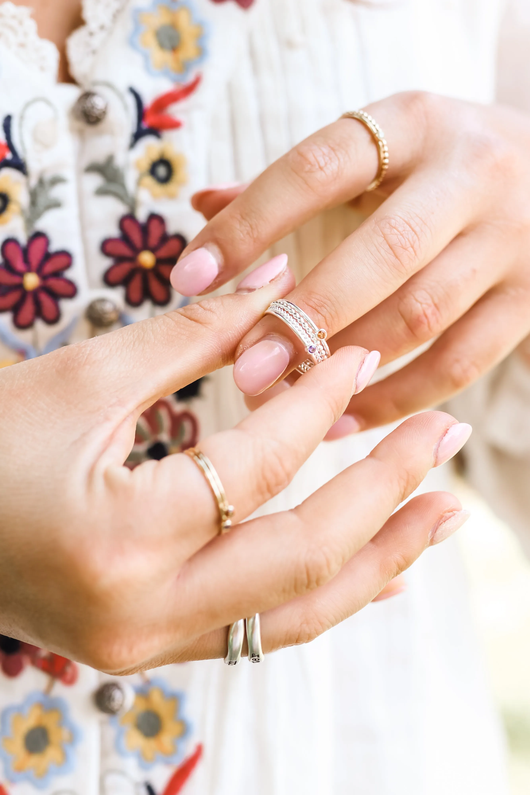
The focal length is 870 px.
Going by depth from the camera, is the gold stacking ring at (214,487) the nearer one relative to pixel (96,21)?
Answer:
Yes
Who's closer to the camera, pixel (5,669) or pixel (38,535)?
Answer:
Pixel (38,535)
Depth of pixel (409,235) from the viewer?
Answer:
Around 9.5 inches
Tell me how far it is between pixel (409,235) and the gold stacking ring at (214,487).
Answer:
Around 3.9 inches
